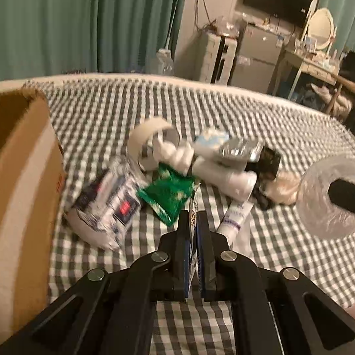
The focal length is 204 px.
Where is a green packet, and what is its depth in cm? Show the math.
Position in the image: (169, 193)
Edges: (153, 180), (184, 205)
Size in the image = √((184 - 153)² + (205 - 180)²) = 40 px
Real size ≈ 5.5 cm
Distance = focal length × real size / size in the image = 204 × 5.5 / 40 = 28.1 cm
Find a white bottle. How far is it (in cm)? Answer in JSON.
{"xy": [225, 177], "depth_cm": 29.2}
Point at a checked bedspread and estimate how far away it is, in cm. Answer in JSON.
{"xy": [281, 124], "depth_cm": 49.3}
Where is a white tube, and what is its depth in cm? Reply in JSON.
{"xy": [235, 220], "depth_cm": 28.1}
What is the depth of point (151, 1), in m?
1.47
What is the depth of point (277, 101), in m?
0.58
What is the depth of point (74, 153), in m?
0.31
